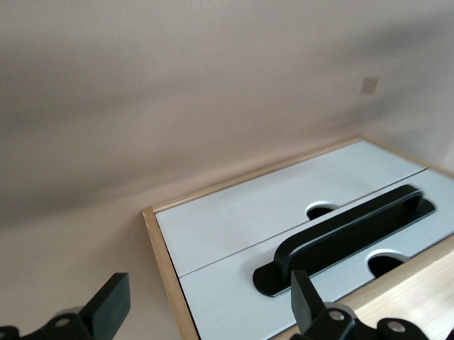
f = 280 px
What is the lateral distance, with direction, from the gripper tips to the handle @ (x=347, y=237)?
[A] 12.4 cm to the left
[B] 12.4 cm to the right
B
What distance along the pointing axis separates the jaws from the handle @ (x=347, y=237)?
[A] 14.8 cm
[B] 9.8 cm
B
